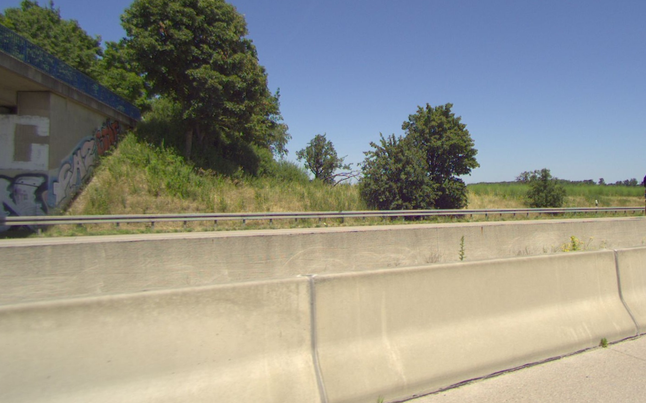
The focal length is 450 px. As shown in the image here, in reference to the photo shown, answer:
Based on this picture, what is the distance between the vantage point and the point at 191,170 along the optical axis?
28.6m

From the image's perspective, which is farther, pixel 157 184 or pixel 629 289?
pixel 157 184

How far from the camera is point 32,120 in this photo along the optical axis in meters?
21.5

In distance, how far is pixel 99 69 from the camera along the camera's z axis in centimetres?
4232

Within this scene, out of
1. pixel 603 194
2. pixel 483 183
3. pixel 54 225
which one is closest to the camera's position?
pixel 54 225

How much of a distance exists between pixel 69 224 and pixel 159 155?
9727 millimetres

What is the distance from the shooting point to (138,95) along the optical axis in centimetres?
4851

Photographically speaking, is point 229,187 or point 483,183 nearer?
point 229,187

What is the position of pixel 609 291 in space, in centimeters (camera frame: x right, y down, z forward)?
(300, 92, 449)

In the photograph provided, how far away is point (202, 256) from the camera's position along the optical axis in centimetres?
499

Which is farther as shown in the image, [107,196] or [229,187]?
[229,187]

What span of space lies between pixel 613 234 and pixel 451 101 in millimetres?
27416

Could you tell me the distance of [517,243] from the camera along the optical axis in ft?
23.0

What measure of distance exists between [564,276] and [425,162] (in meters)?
31.0

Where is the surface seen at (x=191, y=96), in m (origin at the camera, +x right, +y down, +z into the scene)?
(-8.15, -6.35, 29.12)

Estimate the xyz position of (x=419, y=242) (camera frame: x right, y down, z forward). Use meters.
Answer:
(1.36, 0.55, 6.23)

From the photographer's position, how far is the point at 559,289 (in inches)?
164

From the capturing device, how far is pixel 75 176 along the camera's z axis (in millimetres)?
24551

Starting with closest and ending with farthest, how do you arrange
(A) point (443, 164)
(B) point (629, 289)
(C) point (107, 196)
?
(B) point (629, 289)
(C) point (107, 196)
(A) point (443, 164)

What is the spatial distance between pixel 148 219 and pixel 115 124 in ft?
32.2

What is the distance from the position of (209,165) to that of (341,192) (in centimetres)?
923

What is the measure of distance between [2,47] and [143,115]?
1376cm

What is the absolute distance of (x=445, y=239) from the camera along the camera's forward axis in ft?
21.1
